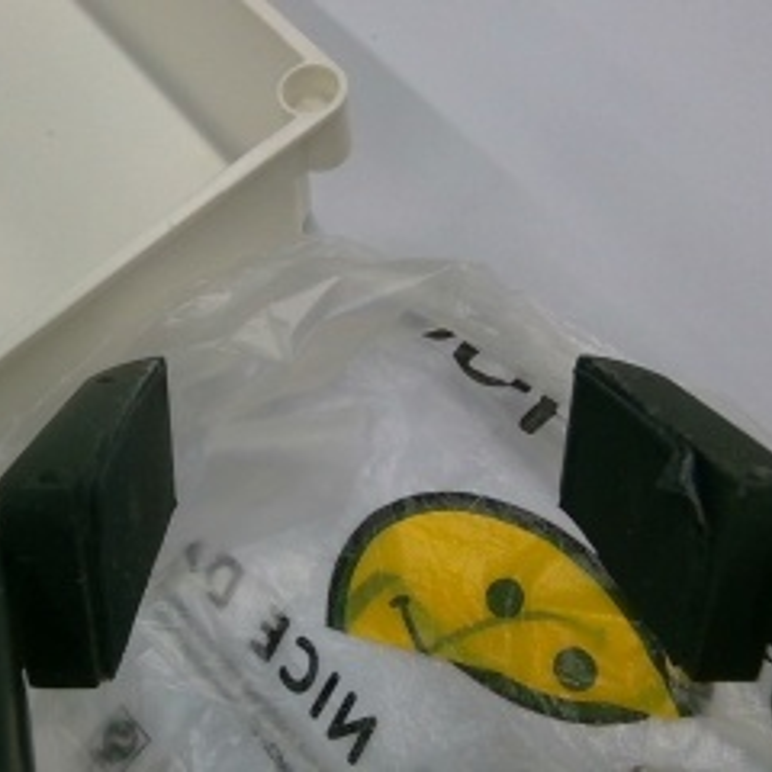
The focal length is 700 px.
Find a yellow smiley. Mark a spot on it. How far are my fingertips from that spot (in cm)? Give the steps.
Where the fingertips would meet: pixel (385, 426), depth ~ 11.2 cm
Yellow smiley: pixel (464, 587), depth ~ 21.6 cm
Ahead = object depth - fingertip depth = 21.6 - 11.2 = 10.4 cm
Right of the fingertips ~ 3.3 cm
Down from the fingertips ~ 5.6 cm
Total distance = sqrt(ahead**2 + right**2 + down**2) = sqrt(10.4**2 + 3.3**2 + 5.6**2) = 12.3 cm
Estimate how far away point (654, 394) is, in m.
0.09
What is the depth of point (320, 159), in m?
0.20
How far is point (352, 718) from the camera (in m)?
0.21
